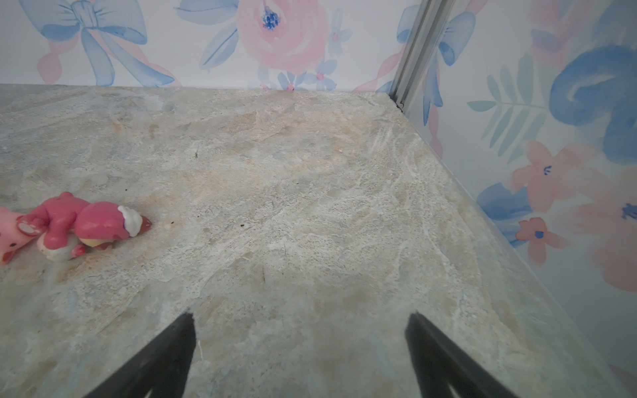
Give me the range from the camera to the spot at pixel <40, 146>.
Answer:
The distance between the lens and the spot at pixel <40, 146> is 24.9 centimeters.
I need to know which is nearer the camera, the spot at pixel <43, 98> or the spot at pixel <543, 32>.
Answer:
Between the spot at pixel <43, 98> and the spot at pixel <543, 32>, the one more in the foreground is the spot at pixel <543, 32>.
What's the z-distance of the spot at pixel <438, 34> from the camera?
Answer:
The spot at pixel <438, 34> is at a depth of 36.2 centimeters.
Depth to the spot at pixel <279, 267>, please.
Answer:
The depth of the spot at pixel <279, 267> is 18.7 centimeters.
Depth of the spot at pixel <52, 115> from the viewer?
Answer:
The spot at pixel <52, 115> lies at roughly 28.4 centimeters from the camera.
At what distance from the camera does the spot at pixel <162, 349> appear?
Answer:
The distance from the camera to the spot at pixel <162, 349> comes out to 7.3 centimeters.
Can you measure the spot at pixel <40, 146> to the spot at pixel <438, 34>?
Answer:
Between the spot at pixel <40, 146> and the spot at pixel <438, 34>, the distance is 56.0 centimeters.
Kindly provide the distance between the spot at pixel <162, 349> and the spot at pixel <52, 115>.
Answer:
The distance from the spot at pixel <162, 349> to the spot at pixel <52, 115> is 37.4 centimeters.
